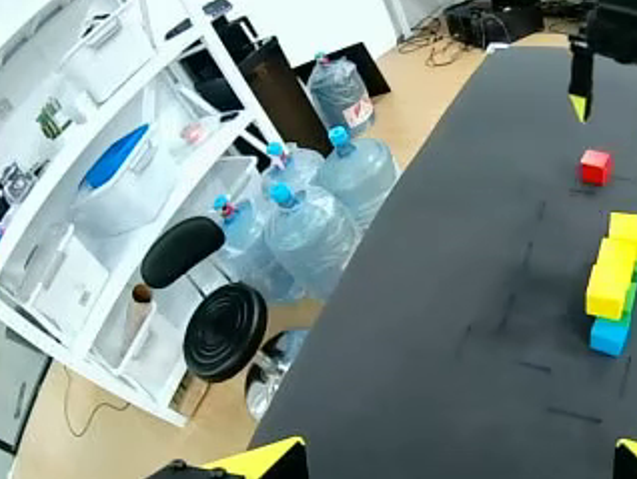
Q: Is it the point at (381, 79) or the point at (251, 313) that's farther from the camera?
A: The point at (381, 79).
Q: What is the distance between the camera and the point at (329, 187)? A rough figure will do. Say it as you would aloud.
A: One thousand four hundred eleven millimetres.
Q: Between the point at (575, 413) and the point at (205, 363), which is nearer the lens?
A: The point at (575, 413).
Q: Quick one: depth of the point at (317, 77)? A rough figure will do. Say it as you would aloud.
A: One thousand nine hundred ninety-eight millimetres.
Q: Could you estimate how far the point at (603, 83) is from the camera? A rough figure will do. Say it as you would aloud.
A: Five hundred forty-four millimetres.
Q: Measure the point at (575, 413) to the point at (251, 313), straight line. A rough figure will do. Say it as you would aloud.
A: Nine hundred seventy-two millimetres.
